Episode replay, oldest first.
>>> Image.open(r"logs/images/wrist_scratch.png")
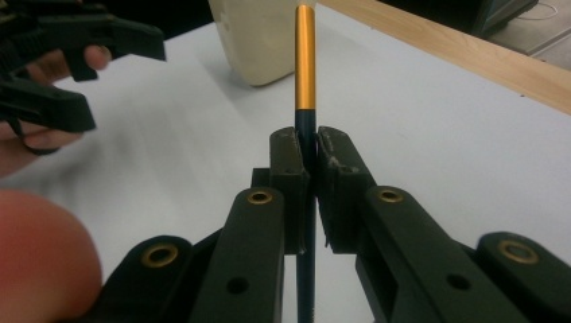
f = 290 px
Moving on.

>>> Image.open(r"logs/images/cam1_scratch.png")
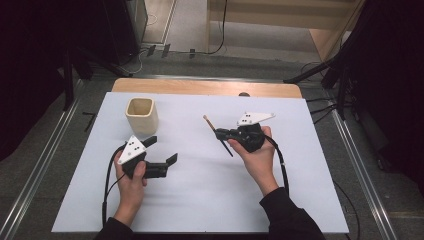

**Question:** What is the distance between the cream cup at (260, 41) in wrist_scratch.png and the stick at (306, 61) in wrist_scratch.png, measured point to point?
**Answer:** 0.203 m.

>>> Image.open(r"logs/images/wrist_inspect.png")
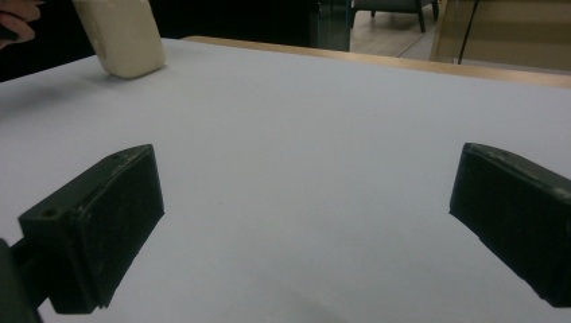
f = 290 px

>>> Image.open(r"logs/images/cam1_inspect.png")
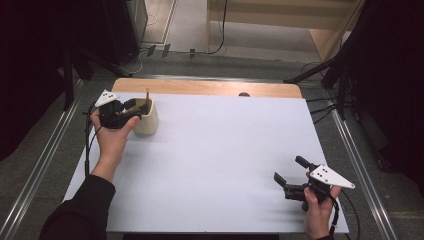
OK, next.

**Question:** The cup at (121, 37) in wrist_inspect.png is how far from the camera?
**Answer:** 0.404 m.

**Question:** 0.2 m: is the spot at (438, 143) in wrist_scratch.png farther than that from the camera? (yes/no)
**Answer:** Yes.

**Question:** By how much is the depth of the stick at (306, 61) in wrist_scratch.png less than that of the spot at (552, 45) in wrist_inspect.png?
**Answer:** 1.056 m.

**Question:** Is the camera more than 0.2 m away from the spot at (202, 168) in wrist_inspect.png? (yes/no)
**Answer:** Yes.

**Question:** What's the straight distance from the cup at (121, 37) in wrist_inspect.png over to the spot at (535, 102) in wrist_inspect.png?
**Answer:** 0.500 m.

